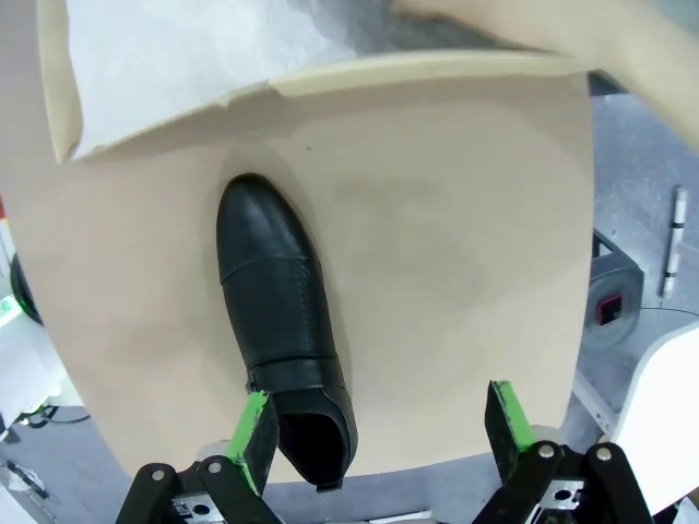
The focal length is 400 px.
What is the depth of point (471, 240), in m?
0.336
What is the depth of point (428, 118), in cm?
29.7
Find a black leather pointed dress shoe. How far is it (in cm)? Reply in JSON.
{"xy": [270, 275], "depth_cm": 28.8}
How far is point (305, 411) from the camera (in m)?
0.270
